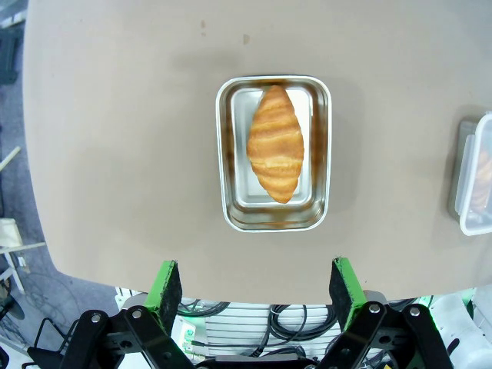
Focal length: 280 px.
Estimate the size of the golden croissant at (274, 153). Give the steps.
Actual size: about 12.0 cm
Edge pixels: (267, 190), (286, 94)
Size in pixels = sqrt((286 - 267)^2 + (190 - 94)^2) = 98 px
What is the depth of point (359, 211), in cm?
38.7
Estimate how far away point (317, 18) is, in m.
0.299
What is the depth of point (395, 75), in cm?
31.7
